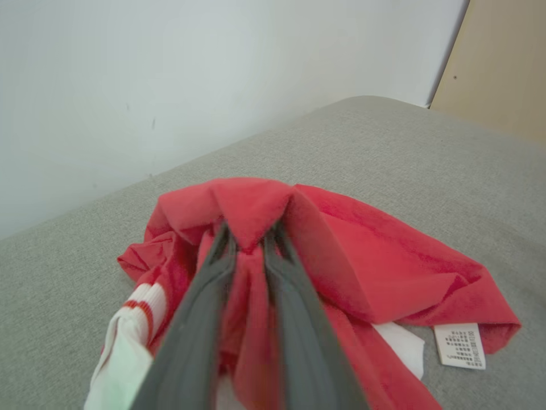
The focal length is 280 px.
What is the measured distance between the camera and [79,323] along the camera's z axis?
0.163m

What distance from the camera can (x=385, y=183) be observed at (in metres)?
0.335

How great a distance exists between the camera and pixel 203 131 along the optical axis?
1.674 feet

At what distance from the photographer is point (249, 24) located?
1.564 feet

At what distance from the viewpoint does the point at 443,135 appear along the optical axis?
0.485 m

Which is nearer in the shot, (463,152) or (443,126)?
(463,152)

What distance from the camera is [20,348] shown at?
0.479ft

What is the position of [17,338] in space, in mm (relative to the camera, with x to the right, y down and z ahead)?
(-156, 83, 150)

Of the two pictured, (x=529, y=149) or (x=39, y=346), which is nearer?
(x=39, y=346)

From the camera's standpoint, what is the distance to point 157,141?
450mm

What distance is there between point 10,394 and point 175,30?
1.464 feet

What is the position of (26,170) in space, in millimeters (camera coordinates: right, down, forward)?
(-324, -45, 323)

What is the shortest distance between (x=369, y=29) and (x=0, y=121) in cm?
83.0

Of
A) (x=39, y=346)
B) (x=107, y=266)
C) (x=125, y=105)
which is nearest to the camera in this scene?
(x=39, y=346)

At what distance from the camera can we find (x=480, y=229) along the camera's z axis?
28.8 centimetres

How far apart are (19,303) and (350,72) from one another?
0.838 meters

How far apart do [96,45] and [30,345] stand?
34.8 cm

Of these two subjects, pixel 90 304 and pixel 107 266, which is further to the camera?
pixel 107 266

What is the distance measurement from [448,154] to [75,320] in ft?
1.586

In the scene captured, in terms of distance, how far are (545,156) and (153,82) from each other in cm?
61.1

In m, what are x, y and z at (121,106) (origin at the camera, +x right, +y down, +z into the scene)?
(-0.223, -0.145, 0.381)

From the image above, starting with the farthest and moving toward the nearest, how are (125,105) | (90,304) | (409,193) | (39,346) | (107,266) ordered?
(125,105) > (409,193) > (107,266) > (90,304) > (39,346)

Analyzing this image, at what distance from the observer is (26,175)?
1.070ft
